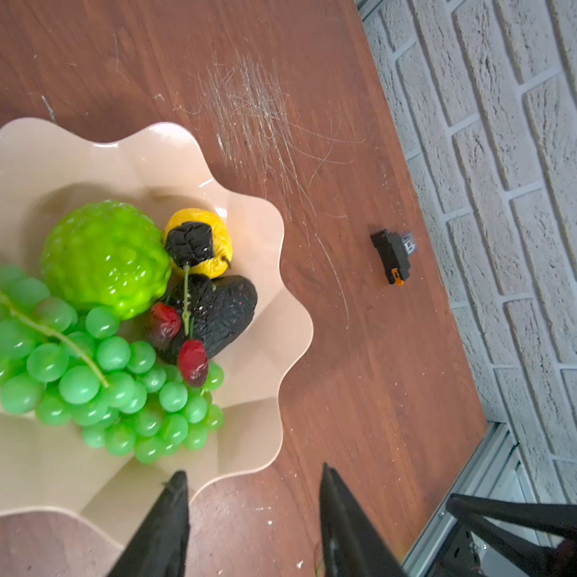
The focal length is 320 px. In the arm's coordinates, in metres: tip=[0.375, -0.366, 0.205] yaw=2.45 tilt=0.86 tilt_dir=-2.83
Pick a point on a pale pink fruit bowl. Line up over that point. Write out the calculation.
Pale pink fruit bowl: pixel (6, 463)
Where the gripper would land: (141, 432)
Offset right in the image ≈ -0.066 m
Offset up in the image ≈ -0.010 m
Image right, in the arm's axes = (cos(yaw), sin(yaw)) = (cos(2.45), sin(2.45)) = (-0.770, 0.638)
Image up, in the arm's axes = (-sin(yaw), cos(yaw)) = (-0.638, -0.770)
Move = offset right * image right + offset up * image up = -0.066 * (-0.770, 0.638) + (-0.010) * (-0.638, -0.770) = (0.057, -0.034) m
Goal = tip + move = (0.375, -0.366) + (0.057, -0.034) = (0.432, -0.400) m
Distance to move = sqrt(0.057^2 + (-0.034)^2) = 0.066 m
Lined up before the move (within 0.02 m)? 0.066 >= 0.02, so no
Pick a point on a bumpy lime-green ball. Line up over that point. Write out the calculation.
Bumpy lime-green ball: pixel (102, 257)
Where the gripper would land: (141, 432)
Offset right in the image ≈ -0.034 m
Offset up in the image ≈ 0.091 m
Image right, in the arm's axes = (cos(yaw), sin(yaw)) = (cos(2.45), sin(2.45)) = (-0.770, 0.638)
Image up, in the arm's axes = (-sin(yaw), cos(yaw)) = (-0.638, -0.770)
Move = offset right * image right + offset up * image up = -0.034 * (-0.770, 0.638) + 0.091 * (-0.638, -0.770) = (-0.032, -0.092) m
Goal = tip + move = (0.375, -0.366) + (-0.032, -0.092) = (0.343, -0.458) m
Distance to move = sqrt((-0.032)^2 + (-0.092)^2) = 0.097 m
Lined up before the move (within 0.02 m)? 0.097 >= 0.02, so no
